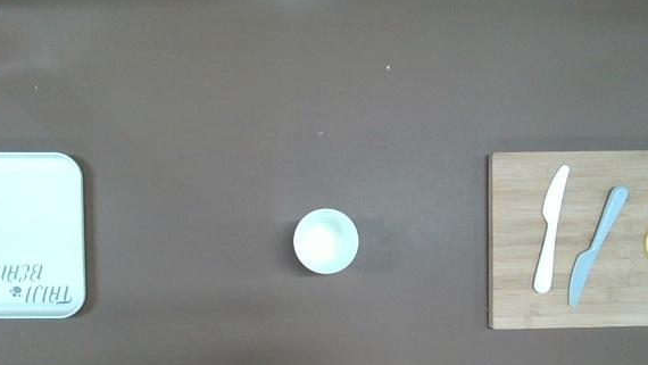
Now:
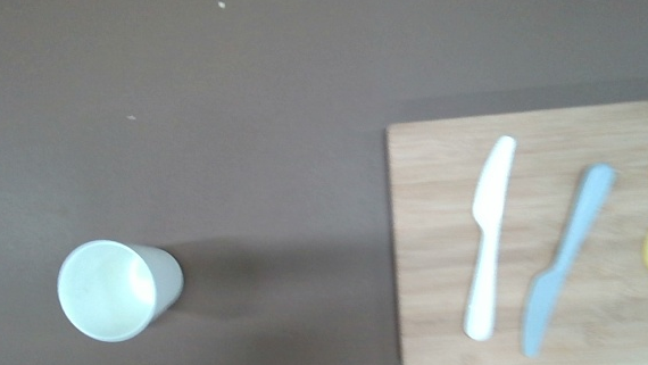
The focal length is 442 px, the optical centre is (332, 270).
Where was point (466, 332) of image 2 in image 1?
[534, 288]
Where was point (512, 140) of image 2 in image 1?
[568, 168]
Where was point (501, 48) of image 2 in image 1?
[562, 111]
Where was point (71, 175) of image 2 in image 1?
[275, 169]
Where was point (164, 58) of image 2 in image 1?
[348, 98]
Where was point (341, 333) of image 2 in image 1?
[451, 286]
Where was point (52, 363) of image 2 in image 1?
[246, 299]
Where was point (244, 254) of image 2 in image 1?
[390, 229]
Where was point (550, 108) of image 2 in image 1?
[590, 150]
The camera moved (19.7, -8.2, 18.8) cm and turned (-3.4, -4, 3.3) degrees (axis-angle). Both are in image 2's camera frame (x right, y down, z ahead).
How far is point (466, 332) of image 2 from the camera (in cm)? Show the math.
Match in image 1: (534, 288)
Lens distortion: small
With the camera's turn undone = (534, 288) rotated by (3.4, 4, -3.3) degrees = (573, 249)
Parallax in x = 573 - 466 = 107 px
Pixels from centre = 573 - 332 = 241 px
Depth = (focal length * move right - pixels from centre * move ahead) / parallax = (442 * 19.7 - 241 * 18.8) / 107 = (8707.4 - 4530.8) / 107 = 4176.6 / 107 = 39.0 cm
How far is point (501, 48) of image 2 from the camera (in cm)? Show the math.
Match in image 1: (562, 111)
Lens distortion: small
With the camera's turn undone = (562, 111) rotated by (3.4, 4, -3.3) degrees = (598, 59)
Parallax in x = 598 - 501 = 97 px
Pixels from centre = 598 - 332 = 266 px
Depth = (focal length * move right - pixels from centre * move ahead) / parallax = (442 * 19.7 - 266 * 18.8) / 97 = (8707.4 - 5000.8) / 97 = 3706.6 / 97 = 38.2 cm
